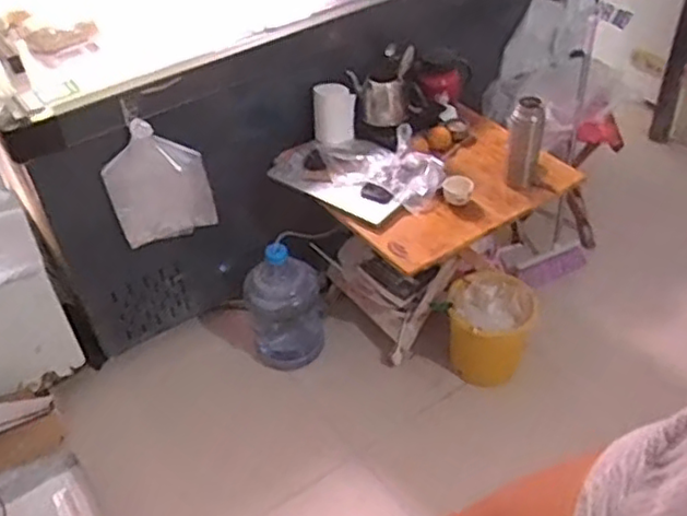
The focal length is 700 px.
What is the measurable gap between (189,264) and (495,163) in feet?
3.189

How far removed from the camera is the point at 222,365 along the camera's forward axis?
225.9 cm

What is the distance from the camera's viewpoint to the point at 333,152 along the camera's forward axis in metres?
1.962

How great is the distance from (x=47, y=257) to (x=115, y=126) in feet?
1.315

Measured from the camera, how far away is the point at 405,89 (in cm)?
202.5

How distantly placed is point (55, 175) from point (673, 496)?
1.688m

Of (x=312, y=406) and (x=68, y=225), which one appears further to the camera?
(x=312, y=406)

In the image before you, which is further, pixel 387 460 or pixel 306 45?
pixel 387 460

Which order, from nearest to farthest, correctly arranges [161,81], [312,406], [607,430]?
[161,81] < [607,430] < [312,406]

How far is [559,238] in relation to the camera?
261.9 cm

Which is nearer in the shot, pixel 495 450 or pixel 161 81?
pixel 161 81

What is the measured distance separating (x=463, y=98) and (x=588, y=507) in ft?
6.838

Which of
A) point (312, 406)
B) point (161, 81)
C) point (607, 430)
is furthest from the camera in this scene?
point (312, 406)

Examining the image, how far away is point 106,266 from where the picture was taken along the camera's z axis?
192.2 centimetres

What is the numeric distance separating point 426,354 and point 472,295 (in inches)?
9.19

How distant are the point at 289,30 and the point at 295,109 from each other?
22.1 centimetres

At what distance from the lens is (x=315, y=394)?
2185 mm

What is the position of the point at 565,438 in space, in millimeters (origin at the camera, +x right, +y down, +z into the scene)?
(635, 518, 2018)

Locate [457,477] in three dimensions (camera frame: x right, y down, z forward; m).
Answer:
(0.337, 0.650, 2.091)

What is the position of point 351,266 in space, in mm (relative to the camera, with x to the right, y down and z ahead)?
(24, 26, 2203)

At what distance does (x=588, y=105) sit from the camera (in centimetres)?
223.3

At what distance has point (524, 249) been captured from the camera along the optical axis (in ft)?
8.122

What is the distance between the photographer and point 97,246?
1.864 meters
